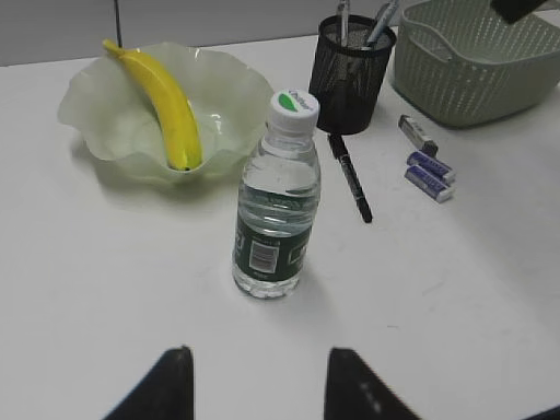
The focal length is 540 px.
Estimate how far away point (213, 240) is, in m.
0.479
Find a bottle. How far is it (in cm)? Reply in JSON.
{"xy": [280, 186], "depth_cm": 35.8}
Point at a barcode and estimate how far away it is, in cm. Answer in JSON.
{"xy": [263, 256], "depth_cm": 40.0}
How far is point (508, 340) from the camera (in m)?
0.431
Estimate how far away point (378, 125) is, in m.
0.625
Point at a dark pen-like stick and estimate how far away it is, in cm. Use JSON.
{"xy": [338, 147], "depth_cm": 58.1}
